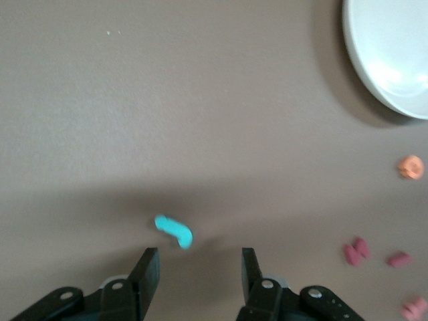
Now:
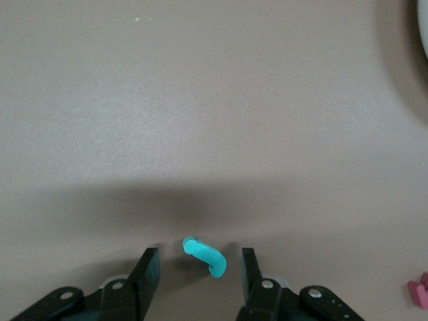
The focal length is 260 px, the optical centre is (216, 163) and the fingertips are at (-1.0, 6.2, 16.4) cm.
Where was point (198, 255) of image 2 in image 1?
[168, 229]
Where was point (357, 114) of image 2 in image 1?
[298, 110]
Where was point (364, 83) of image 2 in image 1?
[303, 84]
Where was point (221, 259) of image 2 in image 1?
[187, 232]
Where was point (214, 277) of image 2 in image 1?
[182, 248]
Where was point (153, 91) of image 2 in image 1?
[125, 94]
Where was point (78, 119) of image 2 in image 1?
[60, 119]
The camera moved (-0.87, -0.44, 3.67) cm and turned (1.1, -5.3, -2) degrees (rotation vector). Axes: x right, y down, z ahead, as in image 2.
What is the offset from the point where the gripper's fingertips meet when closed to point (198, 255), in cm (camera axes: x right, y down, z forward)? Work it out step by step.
Match in image 1: (168, 229)
Lens distortion: small
With the camera's turn undone = (168, 229) rotated by (-1.1, 5.3, 2) degrees = (190, 232)
Parallax in y = 232 - 255 = -23 px
Pixels from centre = 232 - 163 = 69 px
Depth = (focal length × move down - pixels from centre × move ahead) / parallax = (260 × (-0.44) - 69 × 3.67) / (-23) = (-114.4 - 253.23) / (-23) = -367.63 / (-23) = 16.0 cm
Right of the camera = (x - centre x) × depth / focal length = (198 - 216) × 16.0 / 260 = -1.1 cm
Down from the camera = (y - centre y) × depth / focal length = (255 - 163) × 16.0 / 260 = 5.7 cm
Offset = (right, down, depth) - fingertips = (-1.1, 5.7, 16.0) - (-1.0, 6.2, 16.4) = (-0.1, -0.5, -0.4) cm
Between the fingers? yes
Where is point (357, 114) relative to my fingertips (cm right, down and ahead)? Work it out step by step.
Match in image 1: (298, 110)
Lens distortion: small
With the camera's turn undone = (298, 110) rotated by (-1.1, 5.3, 2) degrees = (327, 117)
Parallax in x = 327 - 357 = -30 px
Pixels from centre = 327 - 216 = 111 px
Depth = (focal length × move right - pixels from centre × move ahead) / parallax = (260 × (-0.87) - 111 × 3.67) / (-30) = (-226.2 - 407.37) / (-30) = -633.57 / (-30) = 21.1 cm
Right of the camera ≈ 11.6 cm
Down from the camera ≈ -4.0 cm
Offset = (right, down, depth) - fingertips = (11.6, -4.0, 21.1) - (-1.0, 6.2, 16.4) = (12.6, -10.2, 4.7) cm
Between the fingers? no
